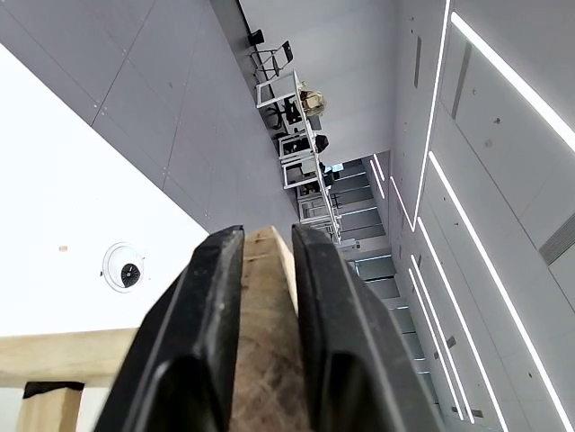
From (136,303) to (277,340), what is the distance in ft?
1.135

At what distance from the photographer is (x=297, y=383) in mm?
64

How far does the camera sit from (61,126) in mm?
337

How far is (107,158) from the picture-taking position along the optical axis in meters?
0.391

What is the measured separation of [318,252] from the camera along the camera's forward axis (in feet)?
0.216

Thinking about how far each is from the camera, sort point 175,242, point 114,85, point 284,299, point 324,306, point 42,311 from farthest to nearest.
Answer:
1. point 114,85
2. point 175,242
3. point 42,311
4. point 284,299
5. point 324,306

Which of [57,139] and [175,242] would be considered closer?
[57,139]

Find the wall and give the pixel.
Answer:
(503, 81)

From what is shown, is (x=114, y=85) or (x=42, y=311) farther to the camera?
(x=114, y=85)

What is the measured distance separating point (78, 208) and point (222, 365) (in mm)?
354

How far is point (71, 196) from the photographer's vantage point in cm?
31.9

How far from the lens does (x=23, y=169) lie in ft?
0.907

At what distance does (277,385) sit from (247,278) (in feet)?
0.115

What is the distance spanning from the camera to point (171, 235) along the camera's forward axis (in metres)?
0.483

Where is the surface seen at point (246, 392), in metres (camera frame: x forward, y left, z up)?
(0.066, 0.009, -0.041)

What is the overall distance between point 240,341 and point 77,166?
0.377m

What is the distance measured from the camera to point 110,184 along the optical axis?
384mm

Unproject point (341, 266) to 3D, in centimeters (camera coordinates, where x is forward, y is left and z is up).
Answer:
(6.2, -1.4, -0.9)
